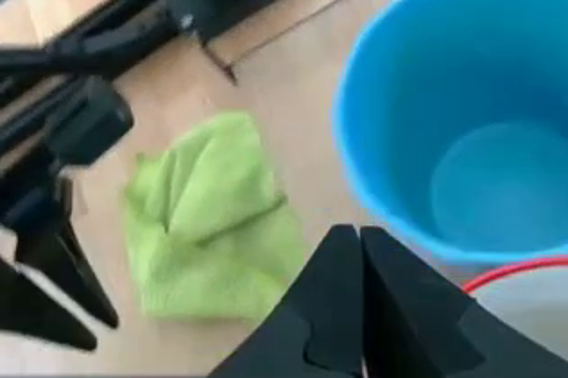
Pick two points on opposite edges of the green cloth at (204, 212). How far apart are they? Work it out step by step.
Actual span: about 14.2 cm
Endpoints: (183, 136), (234, 315)
Span in pixels = sqrt((234 - 183)^2 + (315 - 136)^2) = 186 px
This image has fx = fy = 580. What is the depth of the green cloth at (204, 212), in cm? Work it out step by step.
Depth = focal length * actual span / span in pixels = 580 * 14.2 / 186 = 44.3 cm
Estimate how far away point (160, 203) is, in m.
0.44
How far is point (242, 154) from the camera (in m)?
0.43
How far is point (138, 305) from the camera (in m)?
0.44
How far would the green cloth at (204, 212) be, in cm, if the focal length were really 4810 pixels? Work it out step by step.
Depth = focal length * actual span / span in pixels = 4810 * 14.2 / 186 = 367.2 cm
